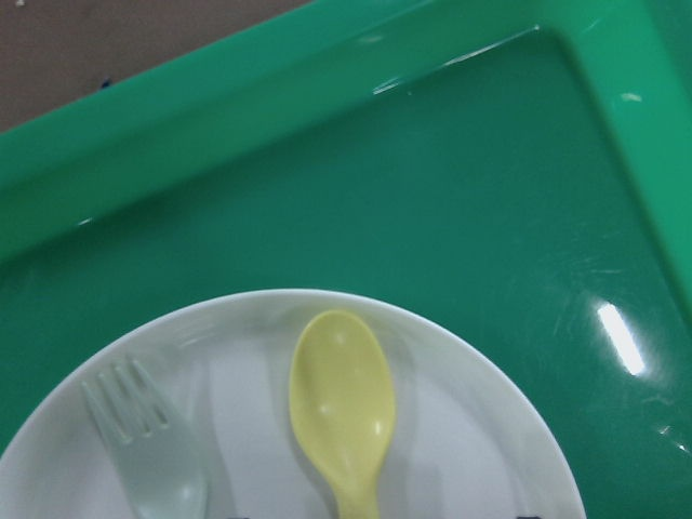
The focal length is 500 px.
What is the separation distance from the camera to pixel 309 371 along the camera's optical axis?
0.155m

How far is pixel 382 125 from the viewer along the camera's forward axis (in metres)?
0.172

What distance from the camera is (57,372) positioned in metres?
0.163

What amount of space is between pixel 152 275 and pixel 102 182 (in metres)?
0.033

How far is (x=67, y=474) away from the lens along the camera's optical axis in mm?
153

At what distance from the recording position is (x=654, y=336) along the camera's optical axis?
179 mm

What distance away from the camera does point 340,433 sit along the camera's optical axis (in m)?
0.154

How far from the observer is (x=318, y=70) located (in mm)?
151

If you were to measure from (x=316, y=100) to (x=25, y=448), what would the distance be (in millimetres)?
137

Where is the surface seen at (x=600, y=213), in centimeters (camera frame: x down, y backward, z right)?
(-1.7, -17.8, 9.0)

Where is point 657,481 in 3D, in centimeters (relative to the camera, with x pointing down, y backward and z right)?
(7.8, -17.8, 11.1)

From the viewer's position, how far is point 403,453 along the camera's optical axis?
163 mm

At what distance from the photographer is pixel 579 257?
0.177 metres

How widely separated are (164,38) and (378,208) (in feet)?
0.301

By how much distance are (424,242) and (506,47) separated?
0.075 metres

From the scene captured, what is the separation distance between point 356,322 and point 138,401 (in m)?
0.071

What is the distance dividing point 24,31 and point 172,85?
0.231 ft

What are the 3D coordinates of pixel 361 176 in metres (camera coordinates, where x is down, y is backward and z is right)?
(-0.029, -0.172, 0.005)

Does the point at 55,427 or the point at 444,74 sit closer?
the point at 55,427

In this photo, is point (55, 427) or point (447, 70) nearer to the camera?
point (55, 427)
